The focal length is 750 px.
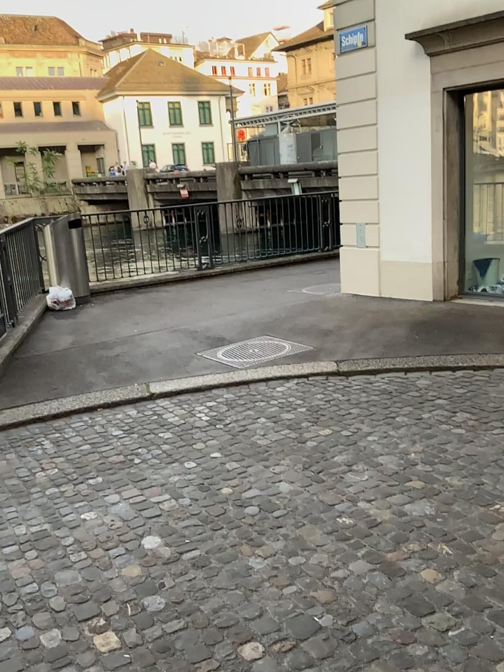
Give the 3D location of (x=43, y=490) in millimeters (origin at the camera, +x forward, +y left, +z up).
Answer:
(4164, 1165, -869)

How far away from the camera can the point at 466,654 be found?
2323 millimetres

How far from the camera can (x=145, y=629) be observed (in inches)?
105

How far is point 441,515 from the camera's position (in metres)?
3.30

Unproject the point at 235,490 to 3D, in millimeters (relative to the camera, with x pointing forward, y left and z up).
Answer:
(3848, 83, -805)

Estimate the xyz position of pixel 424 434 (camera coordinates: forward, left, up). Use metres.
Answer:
(4.36, -1.01, -0.58)

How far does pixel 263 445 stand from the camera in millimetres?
4468

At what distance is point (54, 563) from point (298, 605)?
1.18 meters

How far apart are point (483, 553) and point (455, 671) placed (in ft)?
2.47

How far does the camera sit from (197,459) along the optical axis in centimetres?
438

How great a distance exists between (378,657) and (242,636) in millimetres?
477

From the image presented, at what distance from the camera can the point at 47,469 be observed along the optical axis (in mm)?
4490

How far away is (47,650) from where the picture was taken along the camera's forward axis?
2.60 metres

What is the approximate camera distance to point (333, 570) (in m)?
2.92

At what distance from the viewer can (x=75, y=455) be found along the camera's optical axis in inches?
185
